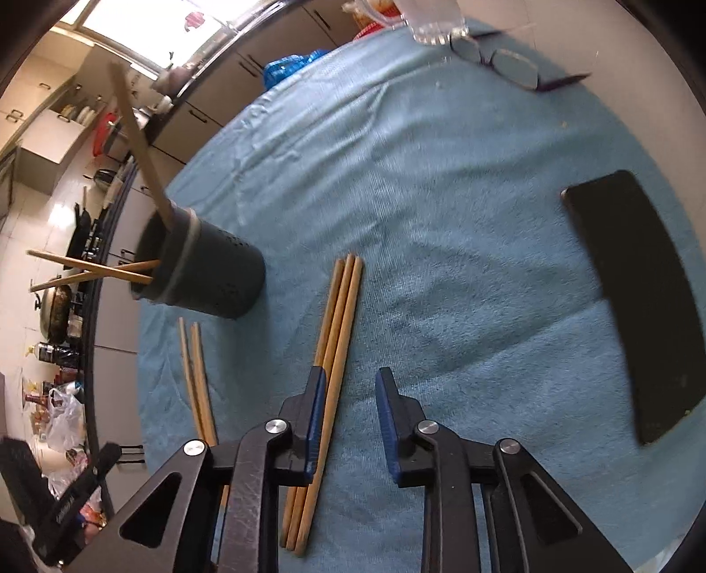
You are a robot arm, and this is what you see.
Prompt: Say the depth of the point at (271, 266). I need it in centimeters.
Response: About 23.0 cm.

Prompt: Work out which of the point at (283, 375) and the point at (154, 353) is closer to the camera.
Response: The point at (283, 375).

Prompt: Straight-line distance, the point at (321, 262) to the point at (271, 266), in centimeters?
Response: About 5.5 cm.

